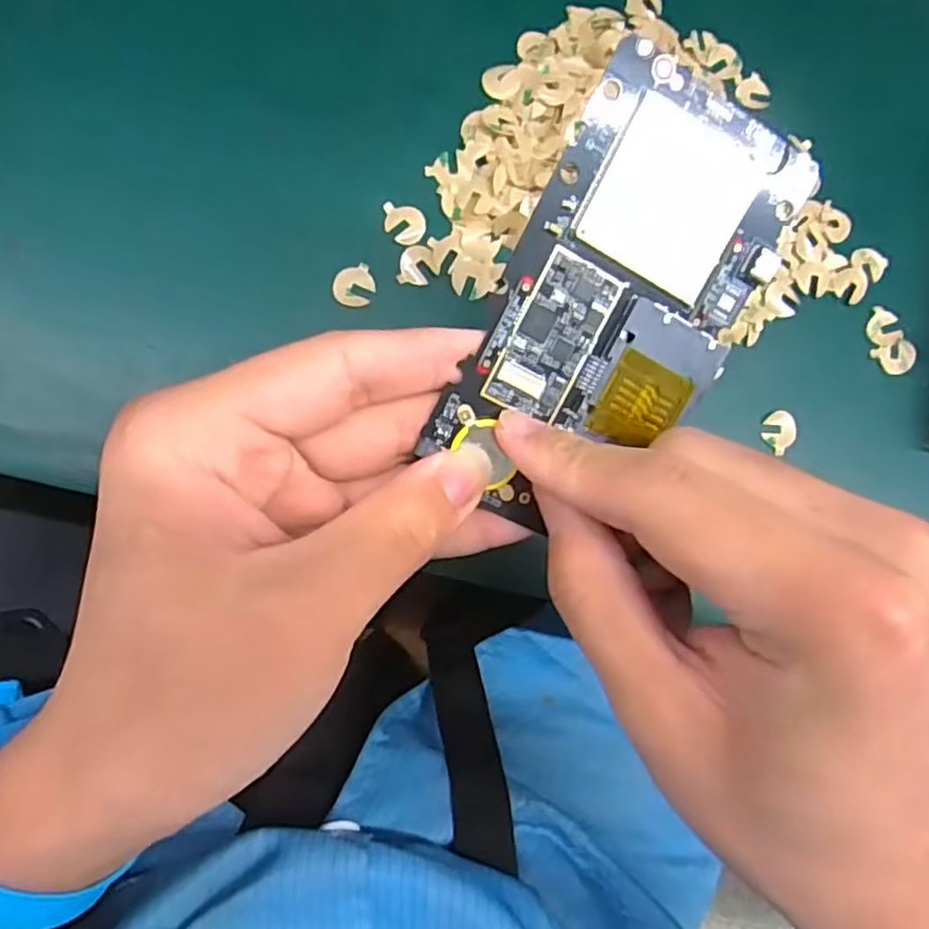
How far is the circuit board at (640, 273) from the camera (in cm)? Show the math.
Edges: (641, 37), (427, 457)
Physical span: about 12.8 cm
Span in pixels = sqrt((641 - 427)^2 + (457 - 37)^2) = 471 px
Focal length: about 670 px
Depth = focal length * physical span / span in pixels = 670 * 12.8 / 471 = 18.2 cm
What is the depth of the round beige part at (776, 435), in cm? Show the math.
Edges: (779, 409), (779, 456)
Physical span: about 2.2 cm
Span in pixels = 456 - 409 = 47 px
Depth = focal length * physical span / span in pixels = 670 * 2.2 / 47 = 31.4 cm
